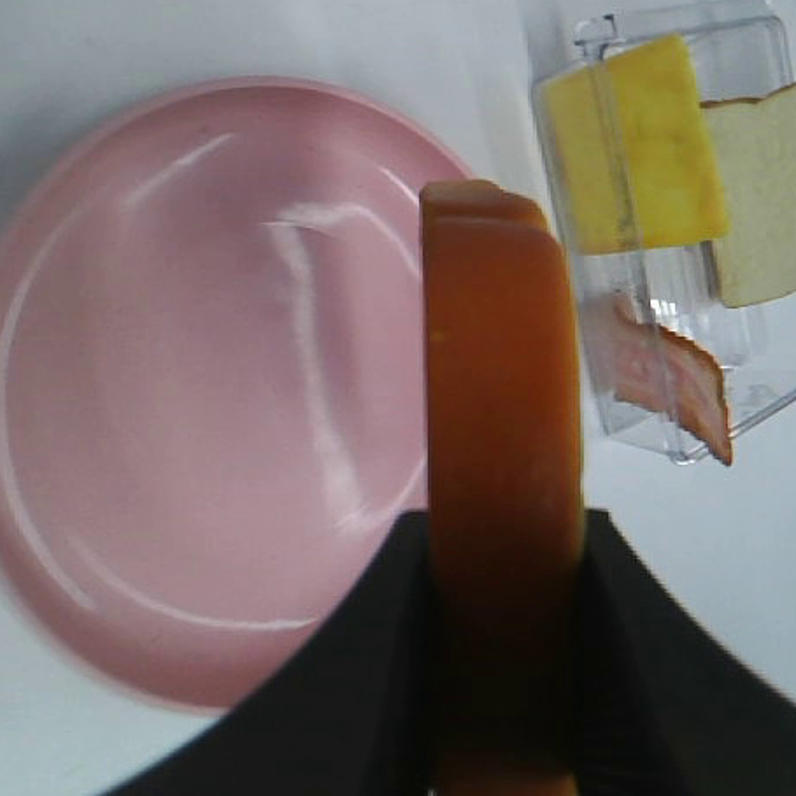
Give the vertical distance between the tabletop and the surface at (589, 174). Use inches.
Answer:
Its height is 1.2 inches.
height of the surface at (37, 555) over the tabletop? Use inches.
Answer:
Its height is 0.7 inches.
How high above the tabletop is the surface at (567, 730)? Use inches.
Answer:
Its height is 9.1 inches.
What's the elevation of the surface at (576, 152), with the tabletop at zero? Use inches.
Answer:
It's 0.9 inches up.
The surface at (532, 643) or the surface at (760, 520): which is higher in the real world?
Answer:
It's the surface at (532, 643).
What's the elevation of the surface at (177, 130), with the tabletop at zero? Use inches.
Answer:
Its height is 0.7 inches.
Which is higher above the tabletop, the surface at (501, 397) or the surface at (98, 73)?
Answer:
The surface at (501, 397) is higher.
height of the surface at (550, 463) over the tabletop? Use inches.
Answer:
It's 9.1 inches up.
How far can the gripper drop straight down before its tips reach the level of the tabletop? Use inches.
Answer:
I'd estimate 8.2 inches.
